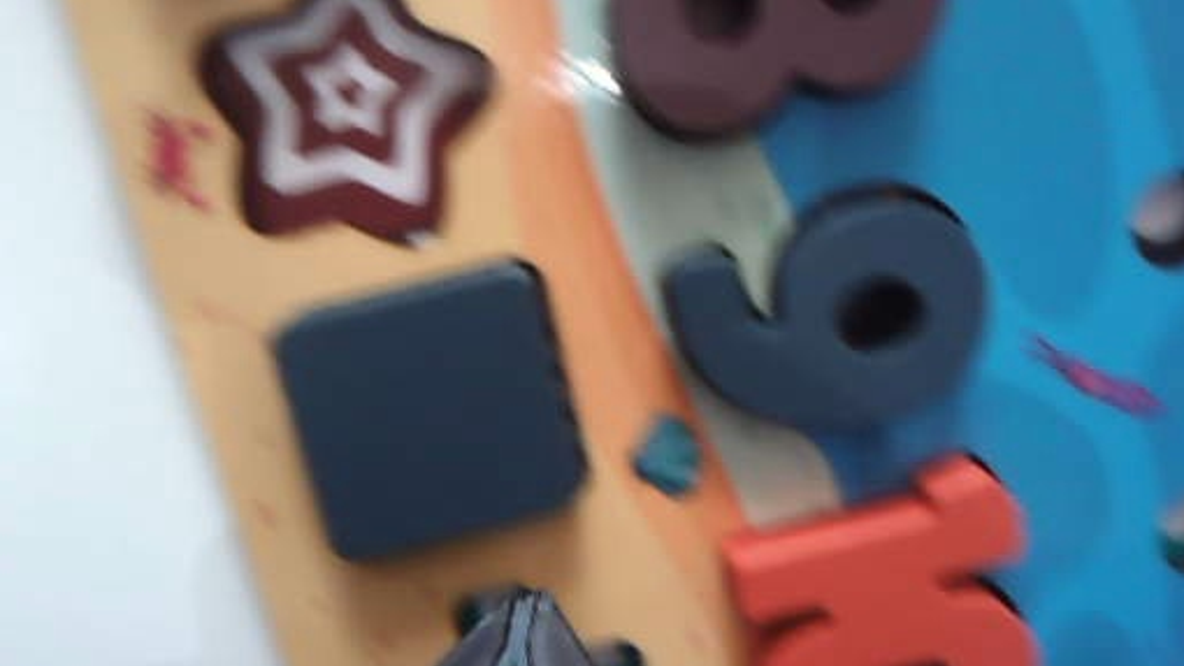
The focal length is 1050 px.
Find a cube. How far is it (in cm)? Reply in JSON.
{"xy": [430, 409], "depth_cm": 13.0}
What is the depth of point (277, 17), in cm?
12.6
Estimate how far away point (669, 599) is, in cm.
14.6
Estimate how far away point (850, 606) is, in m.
0.14
